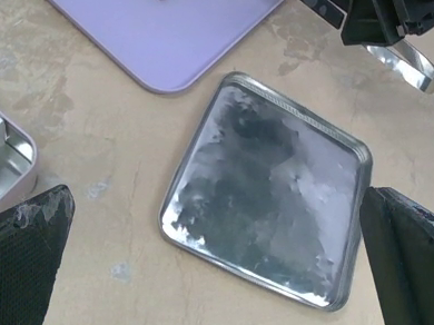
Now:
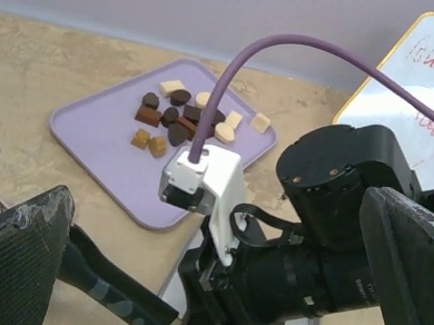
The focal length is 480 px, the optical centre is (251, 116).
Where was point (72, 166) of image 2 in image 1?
[51, 15]
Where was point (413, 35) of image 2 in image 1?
out of view
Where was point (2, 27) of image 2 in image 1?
out of view
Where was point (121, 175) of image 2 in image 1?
[117, 24]
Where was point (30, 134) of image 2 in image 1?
out of view
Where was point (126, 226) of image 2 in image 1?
[128, 91]
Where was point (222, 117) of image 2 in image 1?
out of view
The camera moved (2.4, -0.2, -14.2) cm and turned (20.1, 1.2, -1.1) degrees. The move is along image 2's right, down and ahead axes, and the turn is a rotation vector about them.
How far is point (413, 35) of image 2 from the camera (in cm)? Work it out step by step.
Match in image 1: out of view, so can't triangulate
Depth ~ 84.0 cm
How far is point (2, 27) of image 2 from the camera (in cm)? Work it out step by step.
Match in image 1: out of view, so can't triangulate
Depth ~ 70.6 cm
